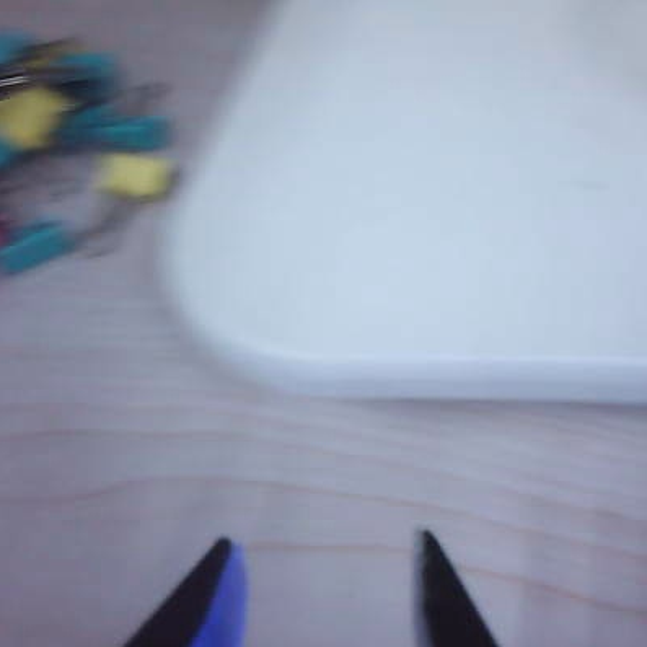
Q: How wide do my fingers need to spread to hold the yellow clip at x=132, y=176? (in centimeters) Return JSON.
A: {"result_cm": 1.9}
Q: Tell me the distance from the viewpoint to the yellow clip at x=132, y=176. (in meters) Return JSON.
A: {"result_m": 0.299}
